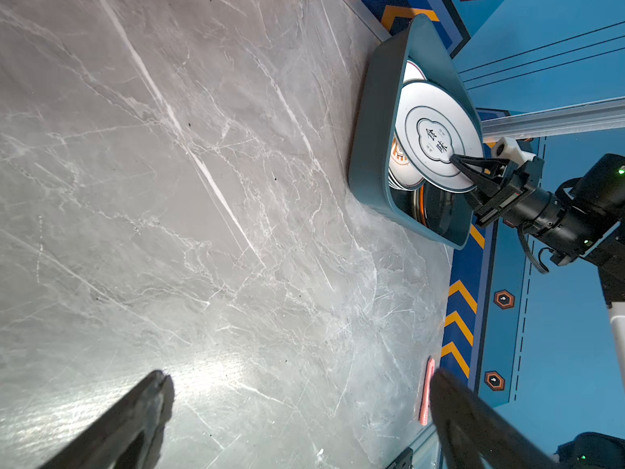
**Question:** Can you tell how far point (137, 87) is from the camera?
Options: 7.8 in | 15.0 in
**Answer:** 7.8 in

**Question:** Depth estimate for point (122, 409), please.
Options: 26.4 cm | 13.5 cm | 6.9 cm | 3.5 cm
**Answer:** 6.9 cm

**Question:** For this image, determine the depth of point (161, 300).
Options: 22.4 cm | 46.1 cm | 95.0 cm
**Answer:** 22.4 cm

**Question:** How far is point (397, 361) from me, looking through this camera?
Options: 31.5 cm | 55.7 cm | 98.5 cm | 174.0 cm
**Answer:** 55.7 cm

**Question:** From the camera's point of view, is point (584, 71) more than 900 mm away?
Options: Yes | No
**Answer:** No

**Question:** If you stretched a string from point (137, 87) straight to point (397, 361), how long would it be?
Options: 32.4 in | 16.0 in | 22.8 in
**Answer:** 22.8 in

